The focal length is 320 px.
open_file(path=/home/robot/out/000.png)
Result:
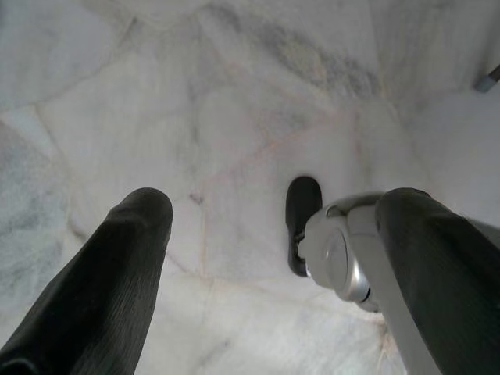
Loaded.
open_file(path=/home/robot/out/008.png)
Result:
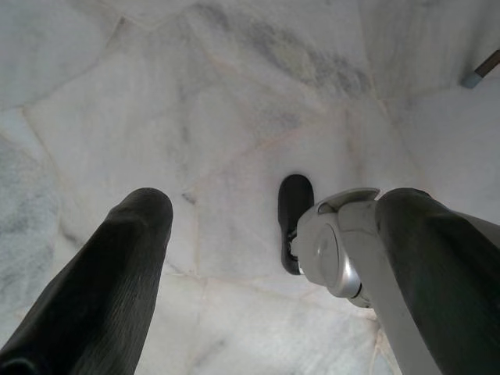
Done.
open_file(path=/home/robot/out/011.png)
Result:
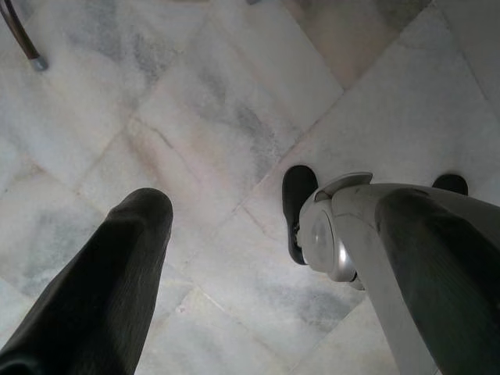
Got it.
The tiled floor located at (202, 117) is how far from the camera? 579 millimeters
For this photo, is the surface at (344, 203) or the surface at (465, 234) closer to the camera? The surface at (465, 234)
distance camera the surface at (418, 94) 561 millimeters
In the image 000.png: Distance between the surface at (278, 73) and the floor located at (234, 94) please 91 millimeters
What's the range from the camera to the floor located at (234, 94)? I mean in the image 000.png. 592 millimeters
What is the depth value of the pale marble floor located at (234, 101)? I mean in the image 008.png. 592 millimeters
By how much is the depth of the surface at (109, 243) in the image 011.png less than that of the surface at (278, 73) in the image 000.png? 520 millimeters
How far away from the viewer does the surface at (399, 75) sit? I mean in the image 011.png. 558 millimeters
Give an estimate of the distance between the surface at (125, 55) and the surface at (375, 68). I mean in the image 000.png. 470 millimeters
